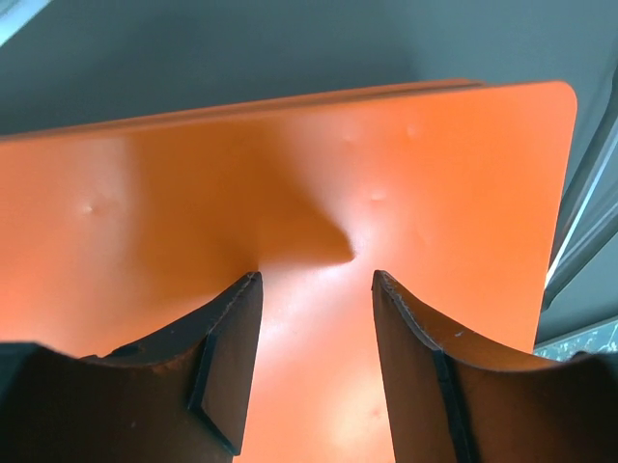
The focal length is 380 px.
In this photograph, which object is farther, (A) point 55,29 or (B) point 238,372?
(A) point 55,29

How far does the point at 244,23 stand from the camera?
20.2cm

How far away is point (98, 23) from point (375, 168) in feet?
0.489

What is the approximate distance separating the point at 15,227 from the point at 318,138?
105mm

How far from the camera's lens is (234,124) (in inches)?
5.01

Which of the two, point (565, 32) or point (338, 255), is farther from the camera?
point (565, 32)

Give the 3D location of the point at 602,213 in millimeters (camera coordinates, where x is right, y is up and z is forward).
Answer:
(293, 19, 379)

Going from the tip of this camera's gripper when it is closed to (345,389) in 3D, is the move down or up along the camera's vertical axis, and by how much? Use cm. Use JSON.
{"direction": "down", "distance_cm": 5.7}

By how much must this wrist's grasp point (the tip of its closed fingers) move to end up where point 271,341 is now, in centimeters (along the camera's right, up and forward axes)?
(-1.9, -2.8, 1.2)

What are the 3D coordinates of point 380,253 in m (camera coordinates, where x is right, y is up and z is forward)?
(0.028, -0.009, 0.161)

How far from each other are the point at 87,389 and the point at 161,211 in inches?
3.67

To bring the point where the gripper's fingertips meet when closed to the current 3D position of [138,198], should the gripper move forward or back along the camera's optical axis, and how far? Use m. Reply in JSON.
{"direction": "back", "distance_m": 0.022}

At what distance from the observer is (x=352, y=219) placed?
0.497 ft

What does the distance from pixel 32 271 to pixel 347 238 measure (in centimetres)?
11.4

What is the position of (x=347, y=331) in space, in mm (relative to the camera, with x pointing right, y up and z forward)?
(15, -45, 170)

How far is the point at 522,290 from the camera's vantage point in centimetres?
19.2

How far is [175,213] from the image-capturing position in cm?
13.2

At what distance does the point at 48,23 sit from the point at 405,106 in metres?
0.164

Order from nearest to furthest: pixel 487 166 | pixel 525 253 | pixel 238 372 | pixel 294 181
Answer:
pixel 238 372 < pixel 294 181 < pixel 487 166 < pixel 525 253

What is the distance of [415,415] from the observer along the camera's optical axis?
84mm

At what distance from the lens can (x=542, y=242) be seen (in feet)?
0.605

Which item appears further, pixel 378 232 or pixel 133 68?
pixel 133 68

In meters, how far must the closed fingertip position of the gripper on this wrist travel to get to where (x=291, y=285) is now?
0.012

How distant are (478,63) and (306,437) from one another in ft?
0.887

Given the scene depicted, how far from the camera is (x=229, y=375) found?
9.8 centimetres

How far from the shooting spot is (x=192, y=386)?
0.073m

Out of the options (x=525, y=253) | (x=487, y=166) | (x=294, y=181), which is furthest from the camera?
(x=525, y=253)
